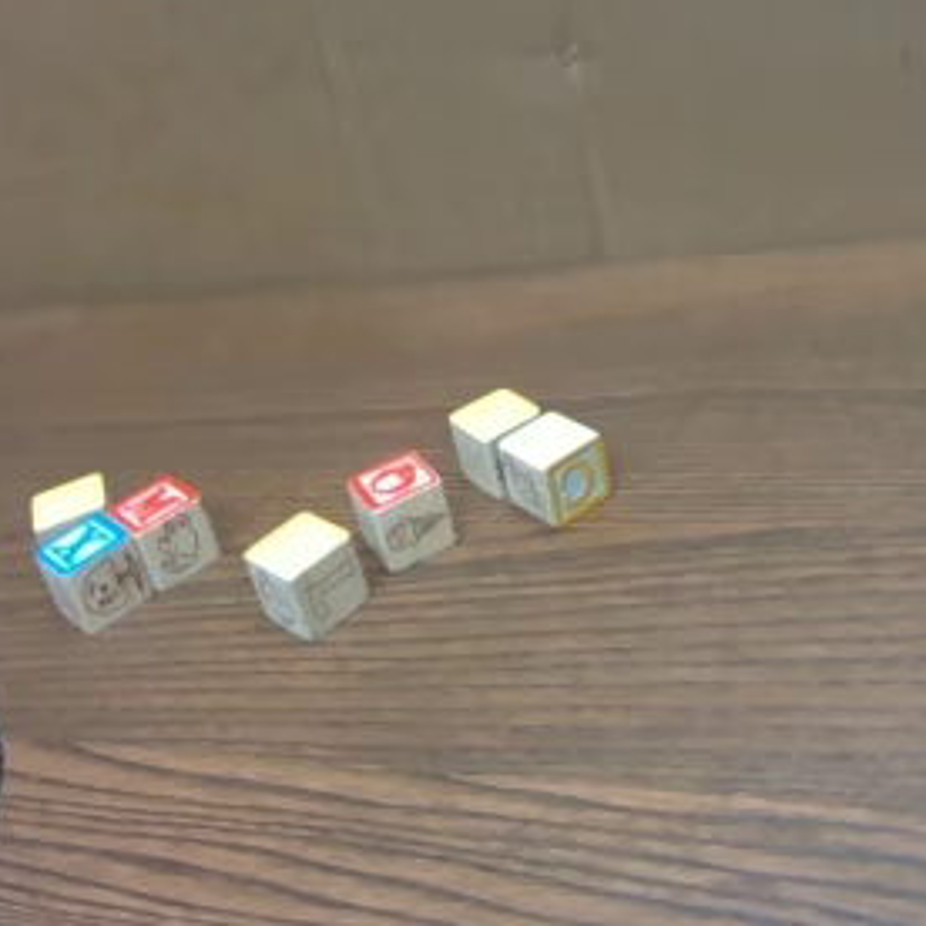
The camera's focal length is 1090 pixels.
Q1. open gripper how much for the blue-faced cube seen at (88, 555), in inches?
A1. 1.3

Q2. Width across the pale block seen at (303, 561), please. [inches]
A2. 1.5

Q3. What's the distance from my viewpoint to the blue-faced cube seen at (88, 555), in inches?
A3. 16.5

